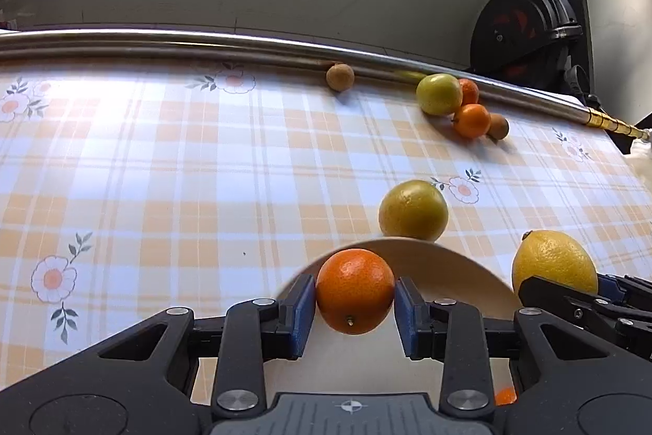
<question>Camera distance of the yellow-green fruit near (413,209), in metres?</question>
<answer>~0.247m.</answer>
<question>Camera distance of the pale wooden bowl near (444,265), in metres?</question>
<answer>~0.248m.</answer>
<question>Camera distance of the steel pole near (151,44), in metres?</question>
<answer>~0.310m.</answer>
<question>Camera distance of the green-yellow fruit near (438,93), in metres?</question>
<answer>~0.372m.</answer>
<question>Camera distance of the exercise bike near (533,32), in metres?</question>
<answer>~1.110m.</answer>
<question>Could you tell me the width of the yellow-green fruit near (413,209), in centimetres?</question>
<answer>~4.6cm.</answer>
